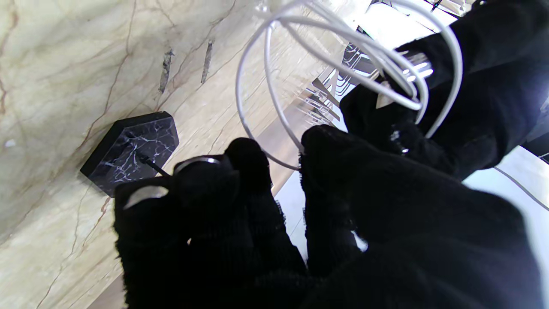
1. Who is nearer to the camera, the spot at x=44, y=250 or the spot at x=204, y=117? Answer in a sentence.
The spot at x=44, y=250 is closest.
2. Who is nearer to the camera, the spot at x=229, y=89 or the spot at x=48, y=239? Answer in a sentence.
The spot at x=48, y=239 is closest.
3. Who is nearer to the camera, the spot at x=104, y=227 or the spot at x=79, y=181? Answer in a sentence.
The spot at x=79, y=181 is closest.
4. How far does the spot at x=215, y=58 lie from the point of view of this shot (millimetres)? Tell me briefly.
Roughly 255mm.
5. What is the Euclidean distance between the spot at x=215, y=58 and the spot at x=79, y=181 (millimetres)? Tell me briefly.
Roughly 174mm.
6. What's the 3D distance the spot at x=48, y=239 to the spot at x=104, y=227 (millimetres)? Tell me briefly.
Just about 66mm.
